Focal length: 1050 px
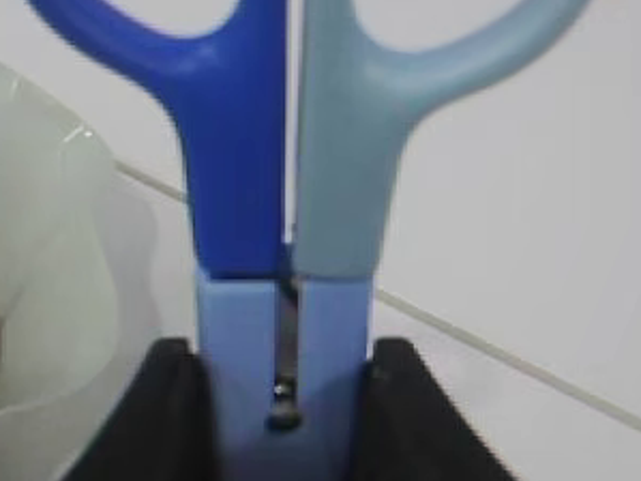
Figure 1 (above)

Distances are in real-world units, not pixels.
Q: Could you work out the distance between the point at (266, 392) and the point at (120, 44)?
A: 4.1cm.
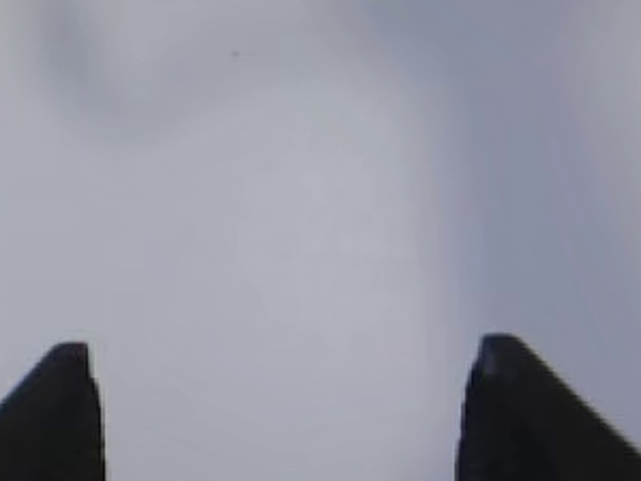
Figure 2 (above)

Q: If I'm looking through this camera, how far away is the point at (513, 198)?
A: 29.3cm.
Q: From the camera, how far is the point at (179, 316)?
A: 30.7cm.
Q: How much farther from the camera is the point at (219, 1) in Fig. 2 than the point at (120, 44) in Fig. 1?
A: 18.4cm.
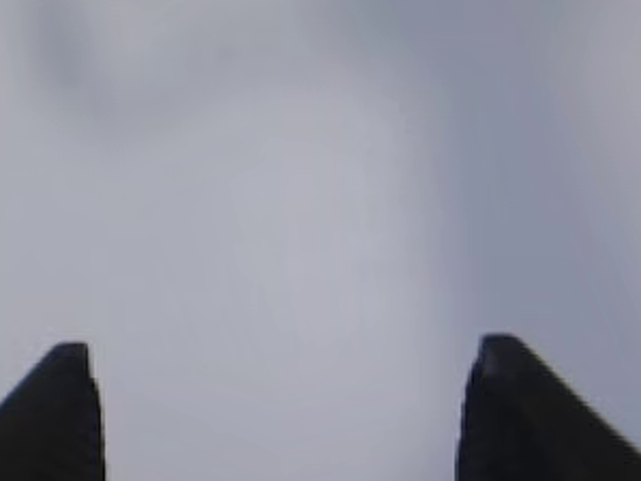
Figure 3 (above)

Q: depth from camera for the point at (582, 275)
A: 30.0cm.
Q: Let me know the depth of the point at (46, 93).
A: 28.6cm.
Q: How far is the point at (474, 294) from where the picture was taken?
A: 30.3cm.
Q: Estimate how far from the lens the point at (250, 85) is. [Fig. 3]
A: 28.4cm.
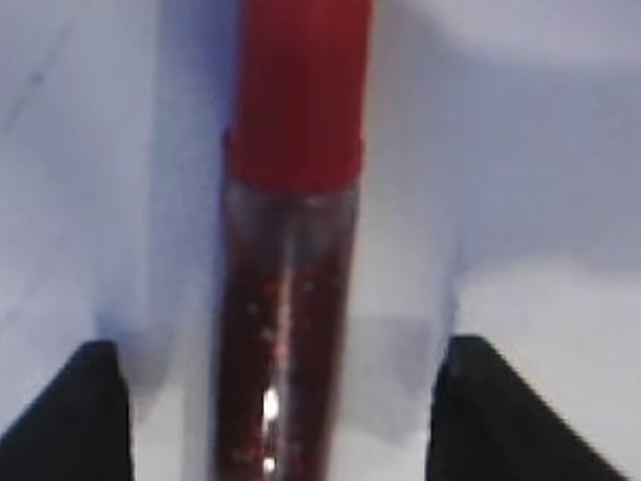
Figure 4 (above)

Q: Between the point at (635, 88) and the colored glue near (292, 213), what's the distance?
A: 3.9cm.
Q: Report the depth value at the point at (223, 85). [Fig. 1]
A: 9.4cm.
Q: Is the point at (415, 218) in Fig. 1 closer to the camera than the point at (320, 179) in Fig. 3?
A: Nope.
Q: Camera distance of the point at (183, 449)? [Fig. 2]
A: 32.0cm.
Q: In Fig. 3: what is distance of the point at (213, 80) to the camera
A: 28.4cm.
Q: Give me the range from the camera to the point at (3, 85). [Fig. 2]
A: 28.6cm.
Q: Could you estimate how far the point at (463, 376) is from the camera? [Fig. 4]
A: 10.8cm.
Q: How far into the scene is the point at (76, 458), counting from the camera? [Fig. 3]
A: 10.6cm.
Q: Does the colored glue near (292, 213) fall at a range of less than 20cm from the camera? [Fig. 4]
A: Yep.
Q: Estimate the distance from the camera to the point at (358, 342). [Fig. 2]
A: 30.8cm.
